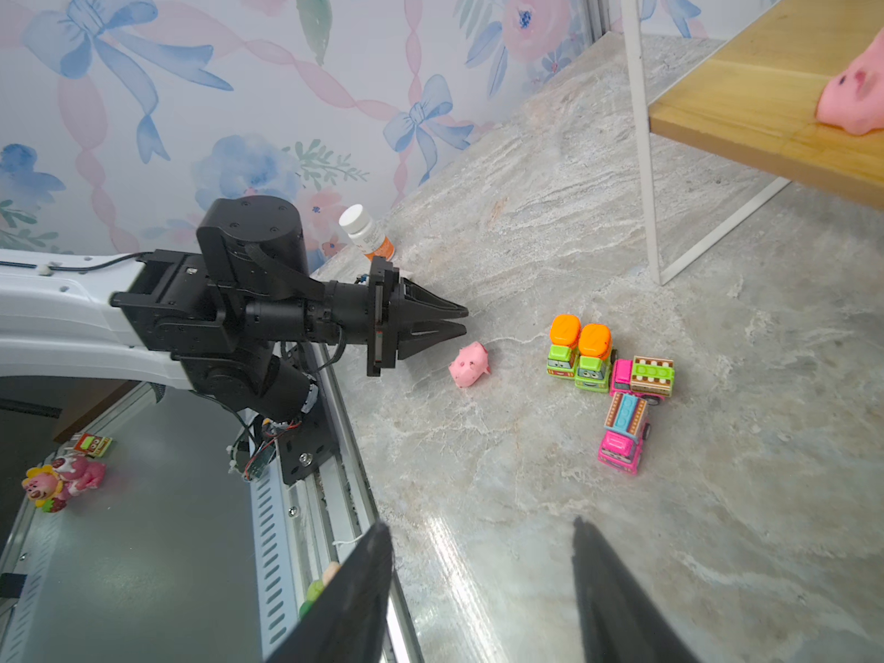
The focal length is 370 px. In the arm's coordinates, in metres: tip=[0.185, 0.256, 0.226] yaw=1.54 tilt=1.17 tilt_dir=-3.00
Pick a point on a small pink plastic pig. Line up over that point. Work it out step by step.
Small pink plastic pig: pixel (467, 367)
Spot straight below the gripper: (598, 607)
Error right in the image ≈ -0.088 m
Error up in the image ≈ 0.187 m
Image right, in the arm's axes = (cos(yaw), sin(yaw)) = (cos(1.54), sin(1.54)) = (0.031, 1.000)
Image up, in the arm's axes = (-sin(yaw), cos(yaw)) = (-1.000, 0.031)
Move = error right * image right + error up * image up = -0.088 * (0.031, 1.000) + 0.187 * (-1.000, 0.031) = (-0.190, -0.082) m
New position = tip + move = (0.185, 0.256) + (-0.190, -0.082) = (-0.005, 0.174) m
Length of the move = sqrt((-0.190)^2 + (-0.082)^2) = 0.207 m
Lined up to begin with (within 0.02 m)? 0.207 >= 0.02, so no
